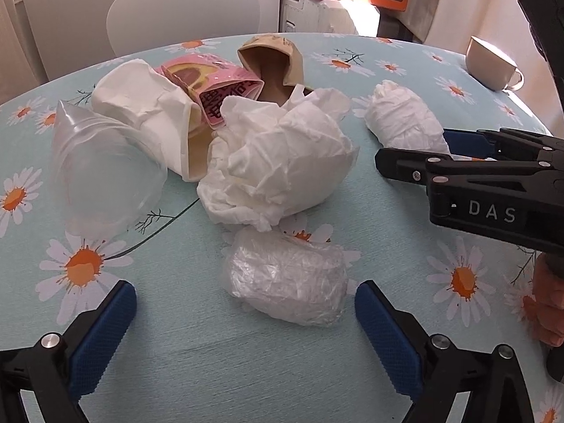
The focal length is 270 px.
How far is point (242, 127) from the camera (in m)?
0.107
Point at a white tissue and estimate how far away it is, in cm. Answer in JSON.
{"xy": [275, 162], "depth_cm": 9.4}
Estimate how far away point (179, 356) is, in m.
0.100
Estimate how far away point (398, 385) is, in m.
0.063
